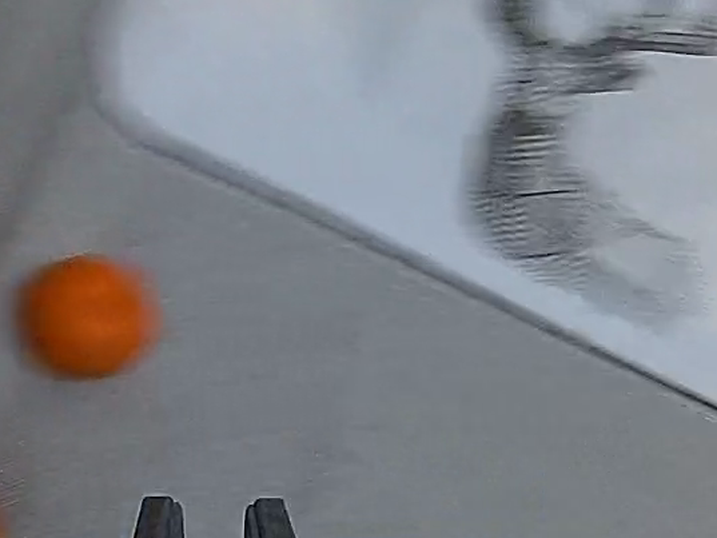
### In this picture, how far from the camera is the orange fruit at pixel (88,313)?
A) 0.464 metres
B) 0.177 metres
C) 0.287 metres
C) 0.287 metres

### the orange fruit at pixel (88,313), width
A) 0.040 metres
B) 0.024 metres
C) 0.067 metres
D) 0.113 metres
A) 0.040 metres

